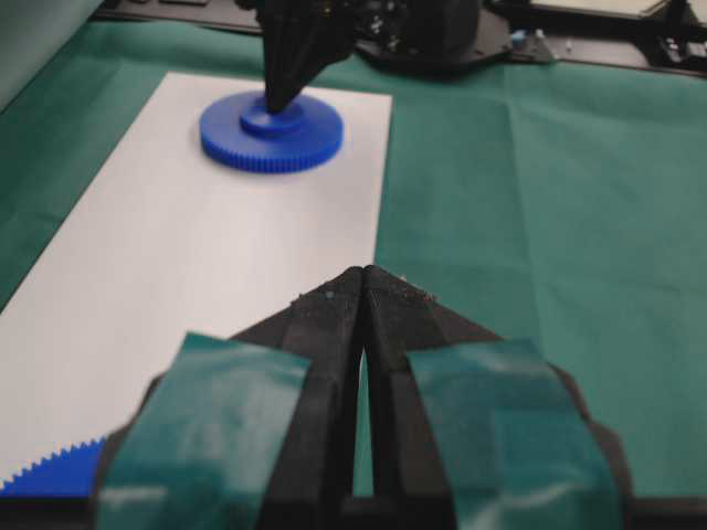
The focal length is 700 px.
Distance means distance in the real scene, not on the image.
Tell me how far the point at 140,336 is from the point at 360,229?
179 millimetres

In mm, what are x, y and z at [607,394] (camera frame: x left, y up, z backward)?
(-156, -79, -413)

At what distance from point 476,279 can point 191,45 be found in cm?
44.9

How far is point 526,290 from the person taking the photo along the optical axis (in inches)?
18.85

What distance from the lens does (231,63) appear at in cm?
74.1

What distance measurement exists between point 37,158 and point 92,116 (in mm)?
80

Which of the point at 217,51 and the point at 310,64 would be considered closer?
the point at 310,64

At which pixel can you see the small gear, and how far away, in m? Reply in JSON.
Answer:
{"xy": [272, 130], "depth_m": 0.585}

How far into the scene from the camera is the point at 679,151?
655mm

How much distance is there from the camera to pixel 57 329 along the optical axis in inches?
16.49

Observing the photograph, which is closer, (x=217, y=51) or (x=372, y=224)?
(x=372, y=224)

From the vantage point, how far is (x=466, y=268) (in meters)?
0.492

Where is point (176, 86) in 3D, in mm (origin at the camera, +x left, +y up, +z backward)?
(161, 169, -682)

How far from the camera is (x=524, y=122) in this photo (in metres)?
0.677

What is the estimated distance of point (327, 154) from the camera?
23.18 inches

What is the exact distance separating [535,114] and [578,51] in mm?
219

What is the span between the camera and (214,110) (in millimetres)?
616

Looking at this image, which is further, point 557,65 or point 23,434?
point 557,65
